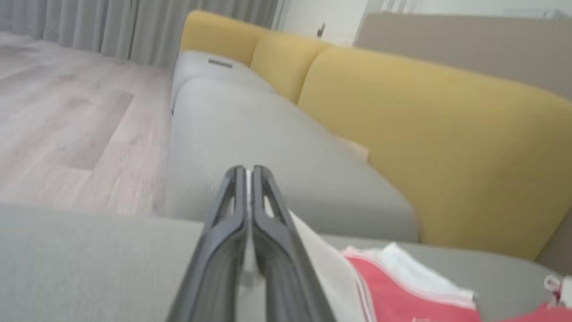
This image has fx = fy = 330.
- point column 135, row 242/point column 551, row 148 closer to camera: point column 135, row 242
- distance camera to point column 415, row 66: 1.07 m
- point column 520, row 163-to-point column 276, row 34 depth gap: 1.71 m
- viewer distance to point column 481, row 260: 0.61 m
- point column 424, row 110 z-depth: 0.92 m
